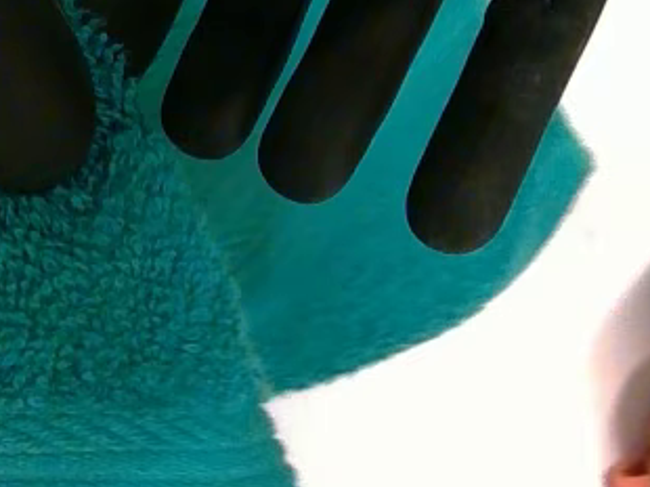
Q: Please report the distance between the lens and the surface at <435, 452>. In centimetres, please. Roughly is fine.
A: 24 centimetres
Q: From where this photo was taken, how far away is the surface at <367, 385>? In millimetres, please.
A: 227 millimetres
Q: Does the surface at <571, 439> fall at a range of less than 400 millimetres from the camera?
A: yes
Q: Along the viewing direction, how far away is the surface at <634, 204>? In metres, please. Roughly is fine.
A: 0.35 metres
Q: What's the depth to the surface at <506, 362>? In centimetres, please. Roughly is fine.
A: 27 centimetres
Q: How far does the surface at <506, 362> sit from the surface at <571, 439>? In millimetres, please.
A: 41 millimetres
